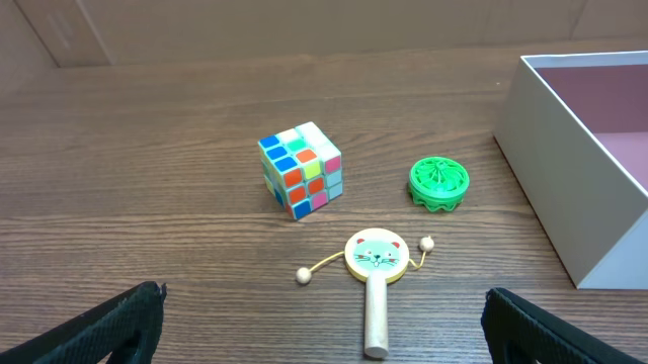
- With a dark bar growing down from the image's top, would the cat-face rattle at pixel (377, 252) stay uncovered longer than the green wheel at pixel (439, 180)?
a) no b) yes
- b
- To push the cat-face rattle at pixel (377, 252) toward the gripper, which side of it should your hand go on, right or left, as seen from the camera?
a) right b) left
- a
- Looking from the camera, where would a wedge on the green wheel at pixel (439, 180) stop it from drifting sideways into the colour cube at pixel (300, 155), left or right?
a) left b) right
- a
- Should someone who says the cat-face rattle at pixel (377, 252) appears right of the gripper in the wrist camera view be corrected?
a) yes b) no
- b
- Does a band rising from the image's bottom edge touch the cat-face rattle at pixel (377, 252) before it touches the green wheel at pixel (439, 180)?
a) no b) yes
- b
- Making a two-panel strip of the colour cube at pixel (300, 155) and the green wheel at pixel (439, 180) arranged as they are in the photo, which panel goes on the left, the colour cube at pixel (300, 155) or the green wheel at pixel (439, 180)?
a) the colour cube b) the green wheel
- a
